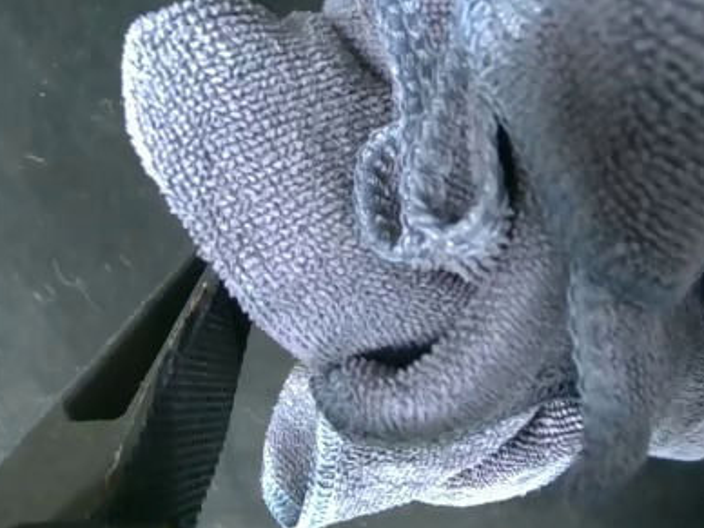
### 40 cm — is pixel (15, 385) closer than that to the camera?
Yes.

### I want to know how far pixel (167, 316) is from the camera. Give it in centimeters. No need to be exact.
9 cm.

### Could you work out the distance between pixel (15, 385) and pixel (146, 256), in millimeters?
77 mm.

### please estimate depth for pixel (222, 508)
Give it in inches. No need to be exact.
8 in.

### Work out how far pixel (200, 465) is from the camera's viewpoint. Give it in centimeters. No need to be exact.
9 cm.

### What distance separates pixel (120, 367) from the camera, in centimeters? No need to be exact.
9 cm.

